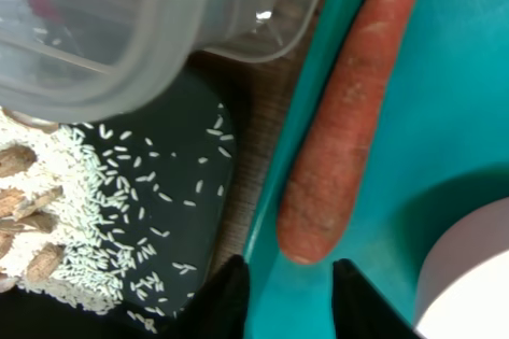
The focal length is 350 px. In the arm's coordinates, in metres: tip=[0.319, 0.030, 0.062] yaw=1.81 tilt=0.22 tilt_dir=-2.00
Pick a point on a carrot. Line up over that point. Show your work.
Carrot: at (323, 185)
Going straight down, the gripper lands at: (307, 207)
Offset right in the picture ≈ 0.005 m
Offset up in the picture ≈ 0.009 m
Picture right, in the arm's axes = (cos(yaw), sin(yaw)) = (cos(1.81), sin(1.81)) = (-0.237, 0.972)
Picture up, in the arm's axes = (-sin(yaw), cos(yaw)) = (-0.972, -0.237)
Move = offset right × picture right + offset up × picture up = 0.005 × (-0.237, 0.972) + 0.009 × (-0.972, -0.237) = (-0.010, 0.003) m
New position = tip + move = (0.319, 0.030) + (-0.010, 0.003) = (0.309, 0.033) m
Distance to move = √((-0.010)² + 0.003²) = 0.010 m
Lined up before moving (within 0.02 m)? 0.010 < 0.02, so yes
